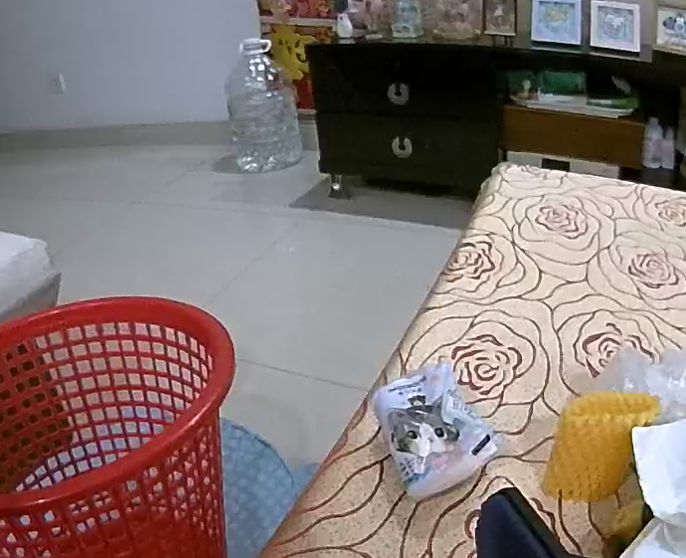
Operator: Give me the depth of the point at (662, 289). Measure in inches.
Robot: 18.5 in
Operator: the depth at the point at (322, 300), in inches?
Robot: 49.9 in
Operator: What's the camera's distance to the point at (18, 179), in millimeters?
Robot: 2321 mm
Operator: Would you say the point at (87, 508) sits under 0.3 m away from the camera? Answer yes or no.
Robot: yes
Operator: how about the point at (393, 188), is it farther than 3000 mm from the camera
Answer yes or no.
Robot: no
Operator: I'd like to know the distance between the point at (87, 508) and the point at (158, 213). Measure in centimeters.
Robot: 162.7 cm
